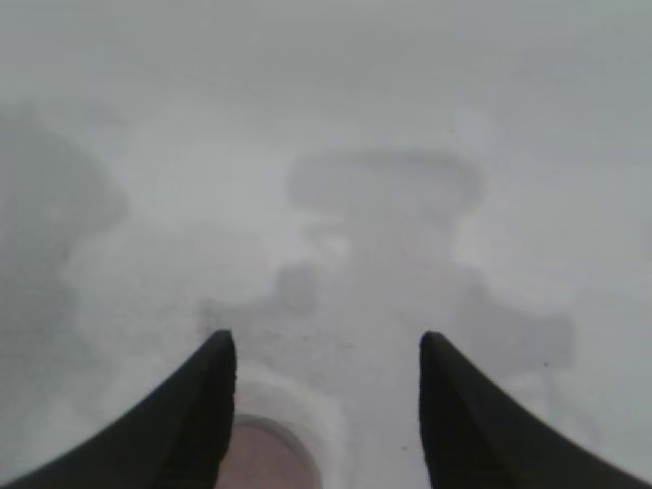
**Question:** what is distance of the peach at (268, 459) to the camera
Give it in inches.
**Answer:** Around 8.4 in

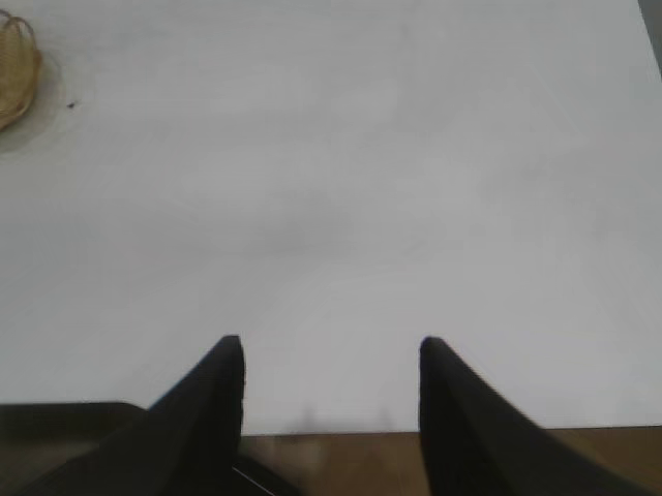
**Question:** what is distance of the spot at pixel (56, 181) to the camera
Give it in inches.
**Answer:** Around 15.5 in

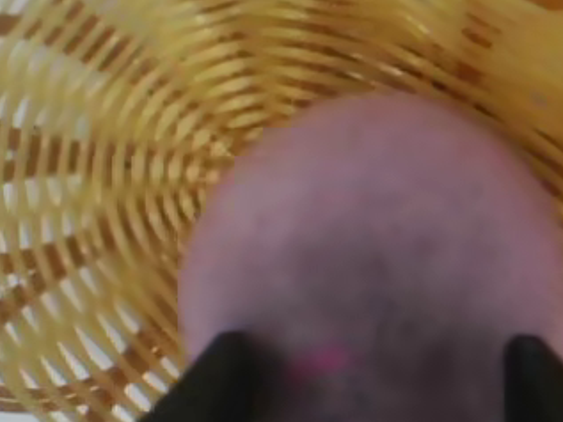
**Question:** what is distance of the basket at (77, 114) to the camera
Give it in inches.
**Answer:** Around 6.3 in

